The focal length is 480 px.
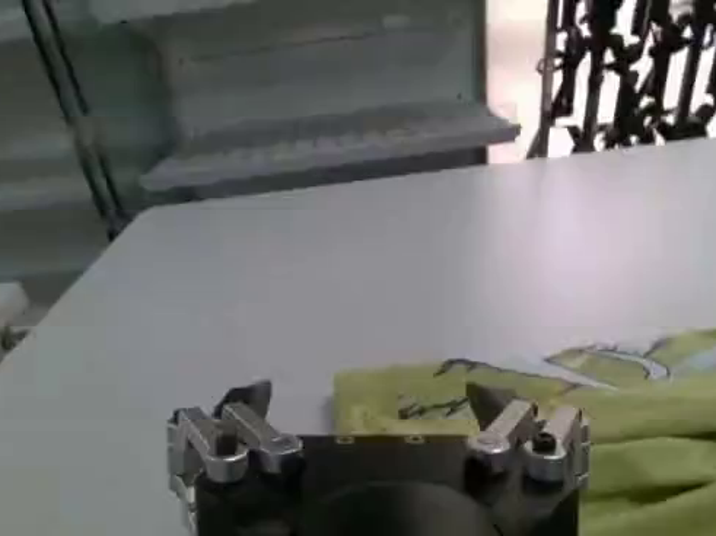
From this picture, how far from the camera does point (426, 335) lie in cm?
37.3

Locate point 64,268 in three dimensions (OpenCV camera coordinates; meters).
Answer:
(-0.968, 0.002, 1.548)

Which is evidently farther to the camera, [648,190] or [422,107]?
[422,107]

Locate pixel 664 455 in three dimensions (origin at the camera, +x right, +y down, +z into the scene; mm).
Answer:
(151, 93, 240)

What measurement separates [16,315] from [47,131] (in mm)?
1141

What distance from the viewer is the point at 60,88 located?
93.2 cm

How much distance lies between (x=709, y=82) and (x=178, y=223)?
147.7 centimetres

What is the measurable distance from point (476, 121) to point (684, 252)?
832 millimetres

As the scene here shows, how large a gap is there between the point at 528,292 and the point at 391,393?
6.63 inches

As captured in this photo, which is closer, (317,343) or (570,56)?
(317,343)

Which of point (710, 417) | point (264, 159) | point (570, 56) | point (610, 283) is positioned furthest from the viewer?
point (570, 56)

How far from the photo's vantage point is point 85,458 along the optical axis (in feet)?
0.98

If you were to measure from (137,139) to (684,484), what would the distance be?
1233 mm

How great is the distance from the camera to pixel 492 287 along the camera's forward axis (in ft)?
1.39

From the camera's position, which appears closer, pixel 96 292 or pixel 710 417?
pixel 710 417

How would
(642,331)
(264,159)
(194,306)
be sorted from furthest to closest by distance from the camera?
(264,159) → (194,306) → (642,331)

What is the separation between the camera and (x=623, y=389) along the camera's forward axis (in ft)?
0.94

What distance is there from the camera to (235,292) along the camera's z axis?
1.532ft

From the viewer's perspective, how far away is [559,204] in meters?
0.56

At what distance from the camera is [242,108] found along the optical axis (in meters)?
1.40

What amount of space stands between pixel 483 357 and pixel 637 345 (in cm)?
10.1

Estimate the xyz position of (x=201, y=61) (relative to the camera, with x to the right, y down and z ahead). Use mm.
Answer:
(-437, -577, 1334)

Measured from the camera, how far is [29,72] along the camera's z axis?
51.82 inches
